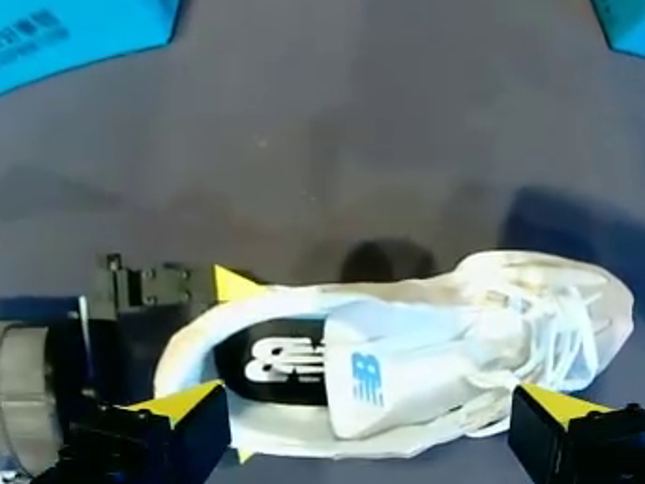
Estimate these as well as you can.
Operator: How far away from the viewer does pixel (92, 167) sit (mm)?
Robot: 289 mm
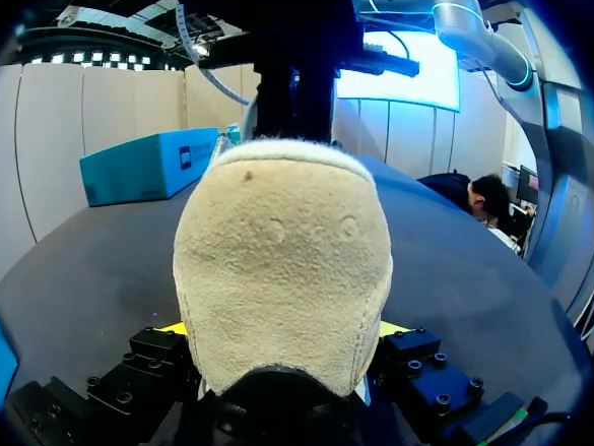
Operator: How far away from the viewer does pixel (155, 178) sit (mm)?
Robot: 366 mm
